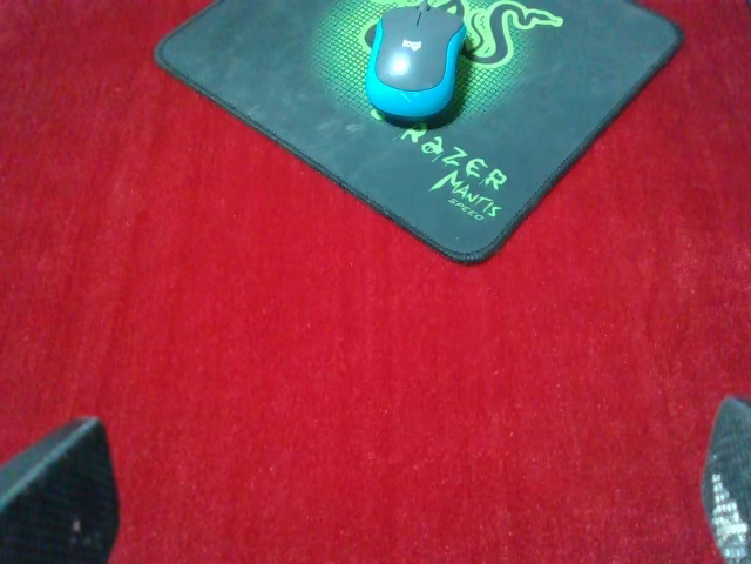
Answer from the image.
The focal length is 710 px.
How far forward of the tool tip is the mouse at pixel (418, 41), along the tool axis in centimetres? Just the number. 35.0
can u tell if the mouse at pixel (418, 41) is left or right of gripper right
